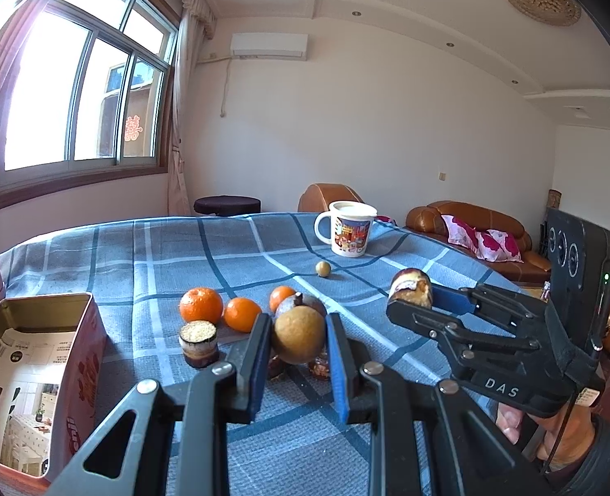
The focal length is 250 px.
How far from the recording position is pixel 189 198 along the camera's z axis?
2.45m

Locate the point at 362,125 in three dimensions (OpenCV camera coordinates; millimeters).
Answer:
(605, -1290, 2367)

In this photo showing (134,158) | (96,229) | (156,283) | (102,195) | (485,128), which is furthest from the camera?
(485,128)

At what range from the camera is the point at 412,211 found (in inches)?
100.72

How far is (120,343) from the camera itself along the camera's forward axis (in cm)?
18.6

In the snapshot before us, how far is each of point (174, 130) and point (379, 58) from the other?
2.30m

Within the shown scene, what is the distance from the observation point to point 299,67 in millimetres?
2132

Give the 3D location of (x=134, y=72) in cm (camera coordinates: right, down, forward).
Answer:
(-128.1, -135.9, 122.5)

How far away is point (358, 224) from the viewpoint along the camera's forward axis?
0.48 meters

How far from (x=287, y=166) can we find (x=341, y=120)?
749mm

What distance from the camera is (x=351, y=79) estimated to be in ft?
7.22

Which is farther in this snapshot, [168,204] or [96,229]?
[168,204]

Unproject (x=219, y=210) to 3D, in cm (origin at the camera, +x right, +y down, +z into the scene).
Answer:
(-72.0, -32.3, 202.0)

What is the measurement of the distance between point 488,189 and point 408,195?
1.30 metres

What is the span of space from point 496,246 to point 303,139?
2320 millimetres

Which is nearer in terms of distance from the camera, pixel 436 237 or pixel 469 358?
pixel 469 358

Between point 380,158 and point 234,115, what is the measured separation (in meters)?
1.59

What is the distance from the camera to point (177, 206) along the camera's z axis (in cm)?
220.7

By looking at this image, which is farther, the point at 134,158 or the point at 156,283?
the point at 134,158

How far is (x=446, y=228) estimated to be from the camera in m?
2.25

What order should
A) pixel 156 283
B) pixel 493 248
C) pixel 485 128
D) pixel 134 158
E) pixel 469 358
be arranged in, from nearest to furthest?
1. pixel 469 358
2. pixel 156 283
3. pixel 134 158
4. pixel 493 248
5. pixel 485 128

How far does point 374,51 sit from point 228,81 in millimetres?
1626

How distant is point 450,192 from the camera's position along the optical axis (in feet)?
8.62
